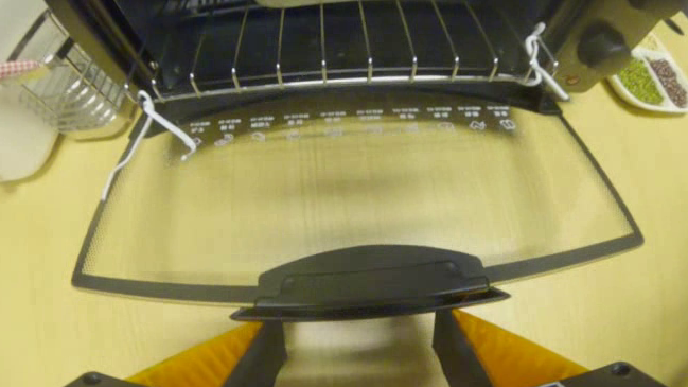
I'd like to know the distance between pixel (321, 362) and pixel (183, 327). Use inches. 3
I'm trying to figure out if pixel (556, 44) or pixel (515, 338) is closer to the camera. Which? pixel (515, 338)
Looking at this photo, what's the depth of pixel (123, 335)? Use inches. 7
